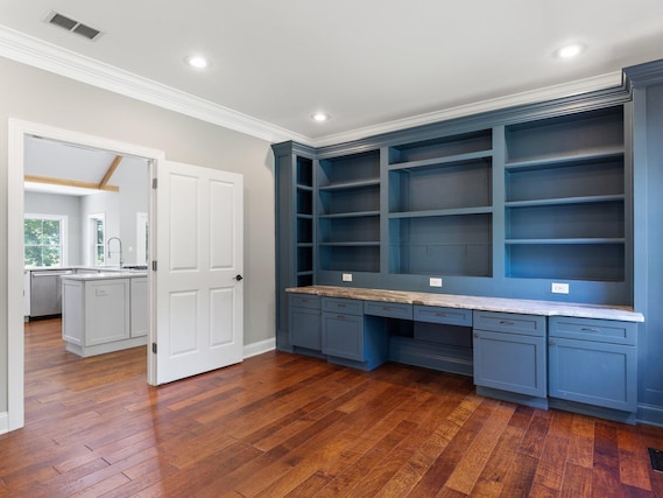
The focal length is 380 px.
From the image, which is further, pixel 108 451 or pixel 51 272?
pixel 51 272

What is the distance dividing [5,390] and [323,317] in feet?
8.61

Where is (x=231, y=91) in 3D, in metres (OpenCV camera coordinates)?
(-0.94, -1.48, 3.63)

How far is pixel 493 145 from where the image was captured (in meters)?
3.49

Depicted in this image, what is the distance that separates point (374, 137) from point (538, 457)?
3323mm

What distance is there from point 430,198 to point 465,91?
3.76 ft

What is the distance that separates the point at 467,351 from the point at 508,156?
6.38 ft

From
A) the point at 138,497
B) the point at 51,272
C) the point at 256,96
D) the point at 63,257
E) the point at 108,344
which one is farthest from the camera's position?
the point at 63,257

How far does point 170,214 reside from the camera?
12.2 ft

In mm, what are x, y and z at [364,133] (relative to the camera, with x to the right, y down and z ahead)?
(408, -1425, 4698)

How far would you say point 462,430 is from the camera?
2.62m

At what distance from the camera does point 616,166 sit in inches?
123

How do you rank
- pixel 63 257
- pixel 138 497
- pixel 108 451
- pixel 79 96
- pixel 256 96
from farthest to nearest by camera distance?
1. pixel 63 257
2. pixel 256 96
3. pixel 79 96
4. pixel 108 451
5. pixel 138 497

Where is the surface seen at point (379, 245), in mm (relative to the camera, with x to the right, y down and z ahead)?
(565, -41, 4458)

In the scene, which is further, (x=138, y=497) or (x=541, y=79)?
(x=541, y=79)

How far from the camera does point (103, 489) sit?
206 centimetres

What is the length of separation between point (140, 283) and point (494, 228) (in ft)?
14.6

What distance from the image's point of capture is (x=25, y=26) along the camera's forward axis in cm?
261

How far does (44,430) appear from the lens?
276cm

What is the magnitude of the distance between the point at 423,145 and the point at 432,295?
1678mm

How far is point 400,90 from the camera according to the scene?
3538 millimetres

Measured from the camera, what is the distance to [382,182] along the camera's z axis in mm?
4203
